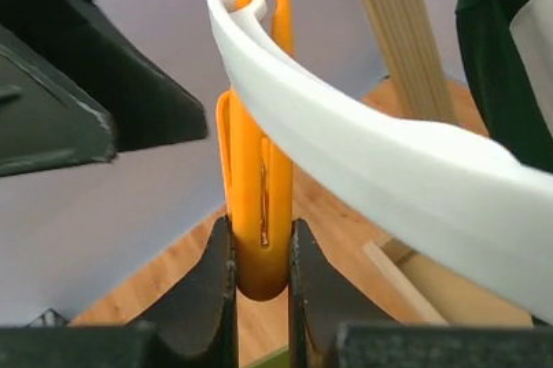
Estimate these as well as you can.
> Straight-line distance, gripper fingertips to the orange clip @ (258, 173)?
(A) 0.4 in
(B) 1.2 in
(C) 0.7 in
(B)
